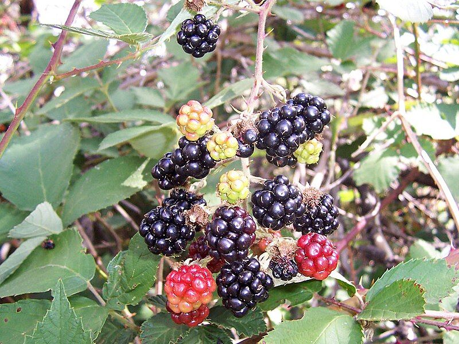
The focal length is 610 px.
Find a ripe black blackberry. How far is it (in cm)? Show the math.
Location: (281, 133)
Edge pixels: (272, 162), (290, 104)
Size in pixels = sqrt((290 - 272)^2 + (162 - 104)^2) = 61 px
Actual size ≈ 2.1 cm
Distance from the camera = focal length * actual size / size in pixels = 610 * 2.1 / 61 = 21.0 cm
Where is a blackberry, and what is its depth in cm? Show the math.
Location: (242, 285)
Edge pixels: (228, 309), (257, 261)
Size in pixels = sqrt((257 - 228)^2 + (309 - 261)^2) = 56 px
Actual size ≈ 2.0 cm
Distance from the camera = focal length * actual size / size in pixels = 610 * 2.0 / 56 = 21.8 cm
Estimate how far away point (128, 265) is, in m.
0.243
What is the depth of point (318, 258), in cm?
21.9
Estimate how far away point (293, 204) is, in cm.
21.2
